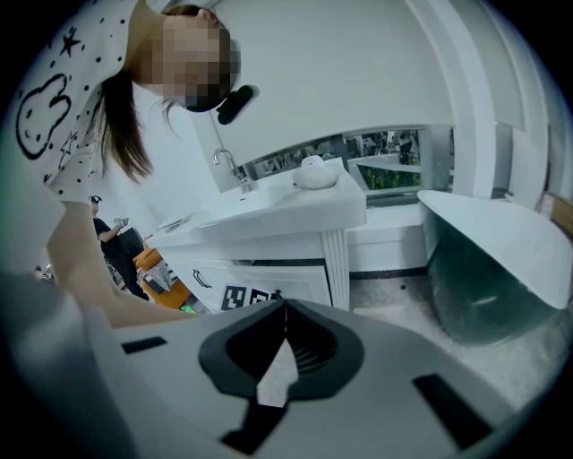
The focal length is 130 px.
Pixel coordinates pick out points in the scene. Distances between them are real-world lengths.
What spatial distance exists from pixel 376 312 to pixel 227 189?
1.294m

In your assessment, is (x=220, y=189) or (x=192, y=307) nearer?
(x=220, y=189)

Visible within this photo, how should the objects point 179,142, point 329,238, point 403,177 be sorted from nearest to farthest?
1. point 329,238
2. point 179,142
3. point 403,177

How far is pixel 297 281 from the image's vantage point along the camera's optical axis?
0.356 m

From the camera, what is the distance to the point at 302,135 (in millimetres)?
674

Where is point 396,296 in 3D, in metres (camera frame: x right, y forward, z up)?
(0.715, 0.706, -0.415)

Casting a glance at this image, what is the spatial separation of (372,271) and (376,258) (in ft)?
0.476

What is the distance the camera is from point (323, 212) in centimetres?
19.8

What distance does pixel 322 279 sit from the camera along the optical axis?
0.322 m

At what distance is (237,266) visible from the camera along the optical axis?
0.418m

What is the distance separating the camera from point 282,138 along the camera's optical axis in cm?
71.0

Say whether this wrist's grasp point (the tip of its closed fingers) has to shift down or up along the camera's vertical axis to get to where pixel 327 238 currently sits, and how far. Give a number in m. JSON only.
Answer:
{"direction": "up", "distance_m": 0.043}

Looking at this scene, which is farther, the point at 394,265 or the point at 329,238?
the point at 394,265

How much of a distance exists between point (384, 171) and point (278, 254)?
145.4 cm

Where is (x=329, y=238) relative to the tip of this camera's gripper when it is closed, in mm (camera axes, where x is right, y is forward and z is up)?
(89, 150, 42)

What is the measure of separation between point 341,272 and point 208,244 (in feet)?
1.291

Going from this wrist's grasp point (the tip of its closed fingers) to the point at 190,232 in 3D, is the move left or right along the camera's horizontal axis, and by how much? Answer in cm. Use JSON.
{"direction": "left", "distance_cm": 26.4}

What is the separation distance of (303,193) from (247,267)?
0.277 meters

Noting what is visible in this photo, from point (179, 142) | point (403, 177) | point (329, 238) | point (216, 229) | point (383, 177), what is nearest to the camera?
point (329, 238)

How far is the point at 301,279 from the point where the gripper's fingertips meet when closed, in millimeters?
253

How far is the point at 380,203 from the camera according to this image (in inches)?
33.04

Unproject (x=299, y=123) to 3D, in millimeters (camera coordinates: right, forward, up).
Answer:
(68, 640, 615)

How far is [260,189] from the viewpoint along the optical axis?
0.682 m

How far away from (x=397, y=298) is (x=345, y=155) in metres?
0.963

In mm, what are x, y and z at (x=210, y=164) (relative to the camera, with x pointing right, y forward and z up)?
(-506, 777, 454)

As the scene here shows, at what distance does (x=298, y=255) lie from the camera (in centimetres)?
30.9
